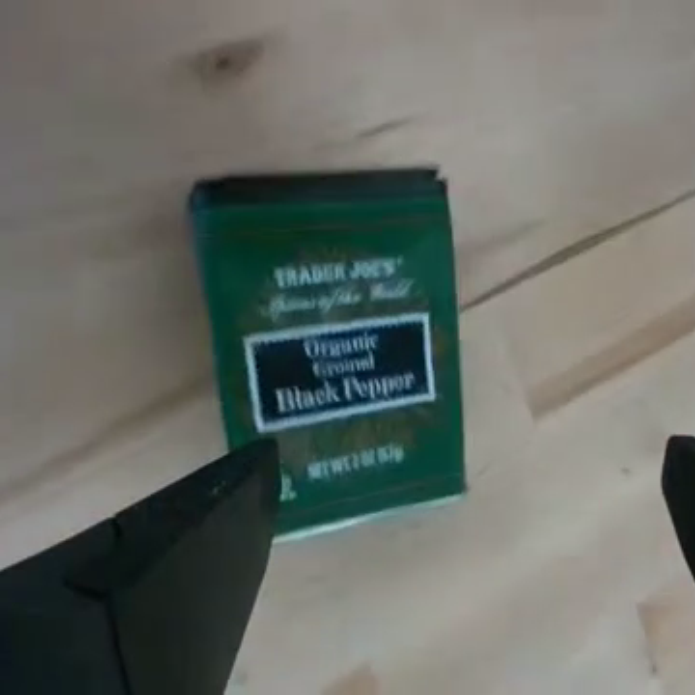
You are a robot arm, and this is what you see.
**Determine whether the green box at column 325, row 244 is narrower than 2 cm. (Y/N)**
N.

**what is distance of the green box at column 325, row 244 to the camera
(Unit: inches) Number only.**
5.3

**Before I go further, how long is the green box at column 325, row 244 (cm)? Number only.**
7.9

